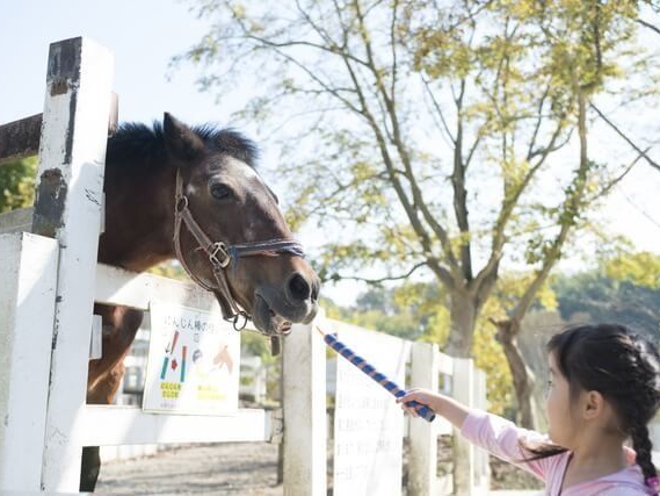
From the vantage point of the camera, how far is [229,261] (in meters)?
2.60

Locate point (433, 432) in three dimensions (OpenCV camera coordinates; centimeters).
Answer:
(75, 134, 543)

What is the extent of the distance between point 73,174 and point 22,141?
0.31m

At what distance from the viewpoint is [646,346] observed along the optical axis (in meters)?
1.75

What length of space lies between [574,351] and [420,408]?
516mm

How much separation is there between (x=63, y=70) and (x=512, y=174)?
944 cm

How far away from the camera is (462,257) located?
12.2 meters

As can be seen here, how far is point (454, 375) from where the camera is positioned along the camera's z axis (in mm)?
7282

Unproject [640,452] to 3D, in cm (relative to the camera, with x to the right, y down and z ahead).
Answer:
(69, 45, 165)

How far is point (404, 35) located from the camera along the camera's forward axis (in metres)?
11.4

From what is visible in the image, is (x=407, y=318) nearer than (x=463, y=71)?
No

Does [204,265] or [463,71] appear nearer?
[204,265]

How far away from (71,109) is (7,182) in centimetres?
903

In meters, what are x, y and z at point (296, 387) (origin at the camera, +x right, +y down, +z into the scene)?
(-0.15, 0.61, 3.26)

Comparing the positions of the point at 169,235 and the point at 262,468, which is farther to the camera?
the point at 262,468

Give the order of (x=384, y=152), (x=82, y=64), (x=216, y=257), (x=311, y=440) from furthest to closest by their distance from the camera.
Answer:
(x=384, y=152)
(x=311, y=440)
(x=216, y=257)
(x=82, y=64)

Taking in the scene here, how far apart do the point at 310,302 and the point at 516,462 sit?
0.83 m

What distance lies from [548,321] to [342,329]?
26.9m

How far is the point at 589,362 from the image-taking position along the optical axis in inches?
69.6

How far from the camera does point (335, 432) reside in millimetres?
3567

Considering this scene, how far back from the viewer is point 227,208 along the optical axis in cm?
268

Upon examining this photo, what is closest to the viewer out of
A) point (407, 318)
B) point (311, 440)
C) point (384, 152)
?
point (311, 440)

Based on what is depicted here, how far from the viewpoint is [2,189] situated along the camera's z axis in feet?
33.5
